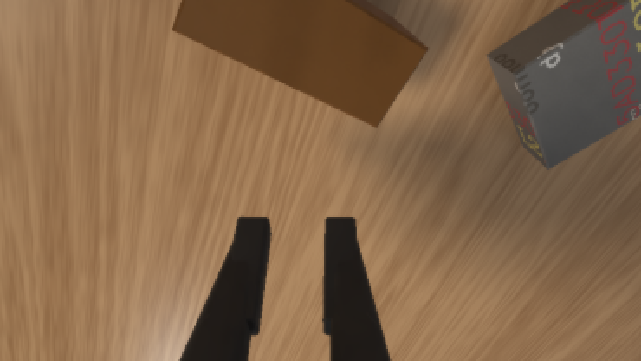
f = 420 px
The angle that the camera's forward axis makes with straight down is 35°.
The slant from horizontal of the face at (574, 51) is 1°.
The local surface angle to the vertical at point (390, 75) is 90°.
